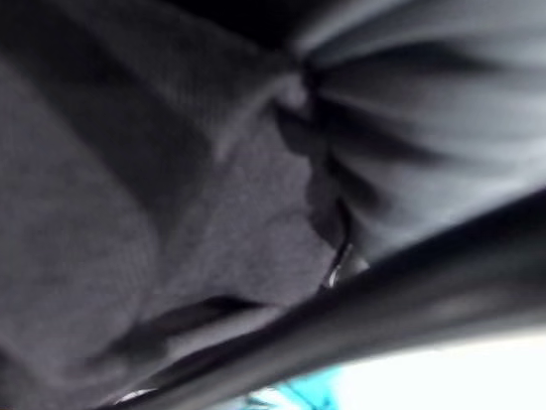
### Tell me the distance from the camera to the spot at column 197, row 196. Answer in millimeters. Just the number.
69

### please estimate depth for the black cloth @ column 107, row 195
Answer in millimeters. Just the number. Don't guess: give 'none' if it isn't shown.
66

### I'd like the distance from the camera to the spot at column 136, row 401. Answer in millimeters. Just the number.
76

